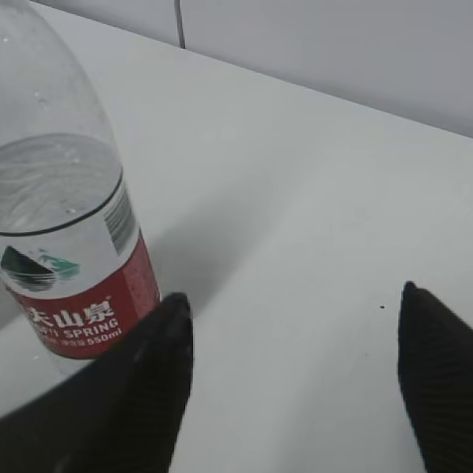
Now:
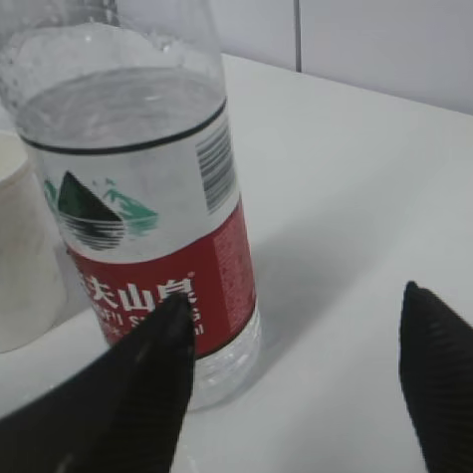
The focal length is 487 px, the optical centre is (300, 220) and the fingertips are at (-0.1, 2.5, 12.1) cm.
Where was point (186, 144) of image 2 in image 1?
[96, 217]
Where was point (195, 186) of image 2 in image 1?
[105, 241]
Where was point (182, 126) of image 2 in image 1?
[91, 206]
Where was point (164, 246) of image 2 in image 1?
[86, 283]
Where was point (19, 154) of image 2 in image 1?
out of view
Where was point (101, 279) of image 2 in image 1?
[39, 309]
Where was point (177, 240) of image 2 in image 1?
[96, 278]
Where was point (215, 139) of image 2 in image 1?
[117, 205]
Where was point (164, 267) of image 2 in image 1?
[88, 296]
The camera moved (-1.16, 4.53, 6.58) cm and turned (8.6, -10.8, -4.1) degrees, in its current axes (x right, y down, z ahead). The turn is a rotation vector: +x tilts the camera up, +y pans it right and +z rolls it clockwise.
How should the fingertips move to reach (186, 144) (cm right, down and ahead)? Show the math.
In image 1: (96, 217)
Lens distortion: small
Corrected for the turn = (96, 217) rotated by (-8.6, 10.8, 4.1) degrees = (194, 278)
Parallax in y = 278 - 144 = 134 px
Pixels from centre = 278 - 220 = 58 px
Depth = (focal length * move down - pixels from centre * move ahead) / parallax = (487 * 4.53 - 58 * 6.58) / 134 = (2206.11 - 381.64) / 134 = 1824.47 / 134 = 13.6 cm
Right of the camera = (x - centre x) * depth / focal length = (186 - 300) * 13.6 / 487 = -3.2 cm
Down from the camera = (y - centre y) * depth / focal length = (144 - 220) * 13.6 / 487 = -2.1 cm
Offset = (right, down, depth) - fingertips = (-3.2, -2.1, 13.6) - (-0.1, 2.5, 12.1) = (-3.1, -4.6, 1.5) cm
Would the fingertips close on that exact spot? no
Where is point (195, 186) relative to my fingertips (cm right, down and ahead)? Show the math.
In image 1: (105, 241)
Lens distortion: small
Corrected for the turn = (105, 241) rotated by (-8.6, 10.8, 4.1) degrees = (200, 302)
Parallax in y = 302 - 186 = 116 px
Pixels from centre = 302 - 220 = 82 px
Depth = (focal length * move down - pixels from centre * move ahead) / parallax = (487 * 4.53 - 82 * 6.58) / 116 = (2206.11 - 539.56) / 116 = 1666.55 / 116 = 14.4 cm
Right of the camera = (x - centre x) * depth / focal length = (195 - 300) * 14.4 / 487 = -3.1 cm
Down from the camera = (y - centre y) * depth / focal length = (186 - 220) * 14.4 / 487 = -1.0 cm
Offset = (right, down, depth) - fingertips = (-3.1, -1.0, 14.4) - (-0.1, 2.5, 12.1) = (-3.0, -3.5, 2.3) cm
Would the fingertips close on that exact spot? no
